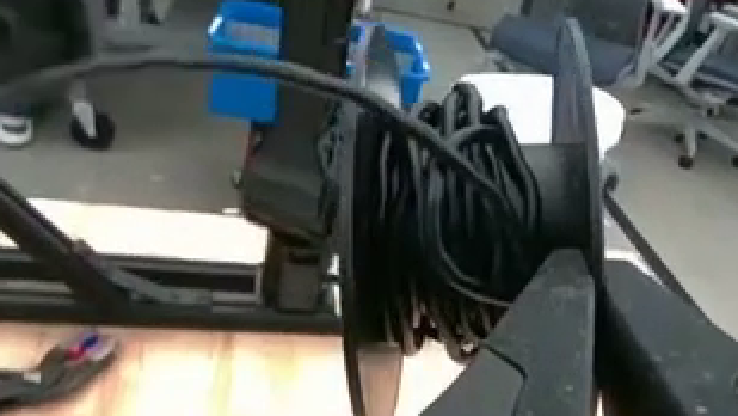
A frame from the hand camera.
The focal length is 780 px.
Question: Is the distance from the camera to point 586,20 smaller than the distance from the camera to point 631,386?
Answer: no

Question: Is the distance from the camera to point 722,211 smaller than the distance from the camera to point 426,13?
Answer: yes

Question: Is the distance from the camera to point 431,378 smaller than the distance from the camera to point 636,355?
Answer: no

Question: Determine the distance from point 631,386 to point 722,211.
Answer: about 325.1 cm

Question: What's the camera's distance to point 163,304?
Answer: about 64.7 cm

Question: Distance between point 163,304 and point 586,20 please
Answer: about 259.0 cm

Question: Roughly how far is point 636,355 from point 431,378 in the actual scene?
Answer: about 59.1 cm

